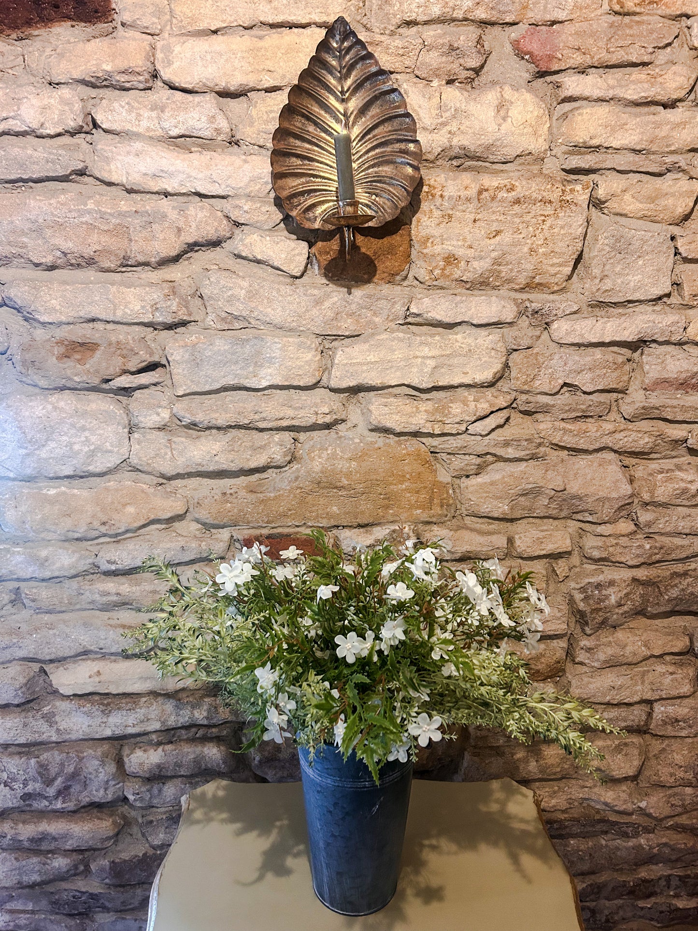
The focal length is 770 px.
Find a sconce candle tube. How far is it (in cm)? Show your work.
Location: (344, 165)
Endpoints: (342, 125), (346, 199)
Apparent size = sqrt((346 - 342)^2 + (199 - 125)^2) = 74 px
Actual size ≈ 11.8 cm
Depth = focal length * actual size / apparent size = 770 * 11.8 / 74 = 122.8 cm
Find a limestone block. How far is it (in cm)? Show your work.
Location: (330, 487)
Endpoints: (190, 502), (445, 481)
Apparent size = sqrt((445 - 190)^2 + (502 - 481)^2) = 256 px
Actual size ≈ 46.0 cm
Depth = focal length * actual size / apparent size = 770 * 46.0 / 256 = 138.4 cm
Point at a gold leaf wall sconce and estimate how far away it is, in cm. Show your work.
Location: (344, 140)
Endpoints: (341, 16), (346, 260)
Apparent size = sqrt((346 - 341)^2 + (260 - 16)^2) = 244 px
Actual size ≈ 40.1 cm
Depth = focal length * actual size / apparent size = 770 * 40.1 / 244 = 126.5 cm
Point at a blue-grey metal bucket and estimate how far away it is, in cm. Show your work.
Location: (355, 828)
Endpoints: (351, 753), (360, 913)
Apparent size = sqrt((360 - 351)^2 + (913 - 753)^2) = 160 px
Actual size ≈ 23.3 cm
Depth = focal length * actual size / apparent size = 770 * 23.3 / 160 = 112.1 cm
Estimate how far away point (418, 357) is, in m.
1.365
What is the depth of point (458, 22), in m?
1.292
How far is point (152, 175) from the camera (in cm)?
130.2
